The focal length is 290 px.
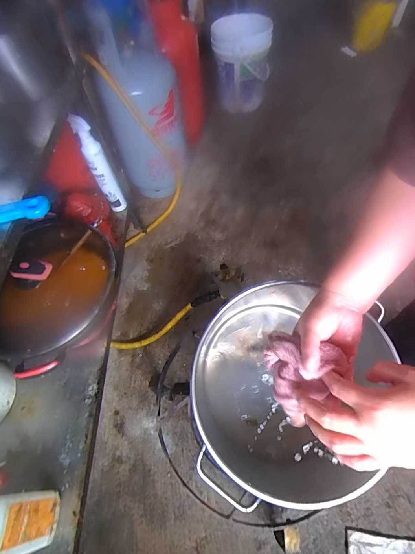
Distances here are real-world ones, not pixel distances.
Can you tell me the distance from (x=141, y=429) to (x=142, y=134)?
1.003m

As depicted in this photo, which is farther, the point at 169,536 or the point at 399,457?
the point at 169,536

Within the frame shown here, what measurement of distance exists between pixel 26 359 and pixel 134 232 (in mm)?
765

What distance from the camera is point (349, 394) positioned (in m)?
0.296

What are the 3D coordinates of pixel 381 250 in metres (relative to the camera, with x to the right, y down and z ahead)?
(0.211, -0.032, 0.353)

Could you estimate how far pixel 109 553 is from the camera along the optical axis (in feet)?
2.323

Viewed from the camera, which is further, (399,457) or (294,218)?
(294,218)

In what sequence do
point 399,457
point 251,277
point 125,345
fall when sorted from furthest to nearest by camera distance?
point 251,277 → point 125,345 → point 399,457

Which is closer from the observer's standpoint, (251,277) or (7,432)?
(7,432)

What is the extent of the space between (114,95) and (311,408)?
40.10 inches

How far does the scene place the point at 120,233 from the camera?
1016 mm

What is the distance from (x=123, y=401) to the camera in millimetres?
887

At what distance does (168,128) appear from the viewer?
1082mm

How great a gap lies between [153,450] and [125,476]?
0.092 m

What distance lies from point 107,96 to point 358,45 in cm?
176.9

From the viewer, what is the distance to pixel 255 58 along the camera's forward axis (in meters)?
1.444

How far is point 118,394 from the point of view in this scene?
2.960ft

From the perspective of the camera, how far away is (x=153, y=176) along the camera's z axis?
120.6 cm

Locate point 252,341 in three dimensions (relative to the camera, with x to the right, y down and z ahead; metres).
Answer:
(0.098, 0.141, 0.640)

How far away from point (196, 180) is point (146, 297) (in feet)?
2.071

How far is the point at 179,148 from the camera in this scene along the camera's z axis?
1192 mm

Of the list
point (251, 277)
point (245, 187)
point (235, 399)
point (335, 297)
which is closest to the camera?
point (335, 297)

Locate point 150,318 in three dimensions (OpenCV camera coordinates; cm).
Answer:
(-20.3, 14.8, 103.4)
